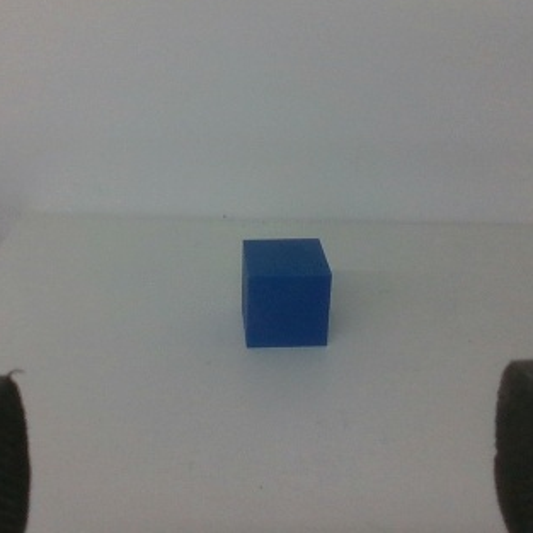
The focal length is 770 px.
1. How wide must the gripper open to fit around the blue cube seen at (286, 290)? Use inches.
2.0 in
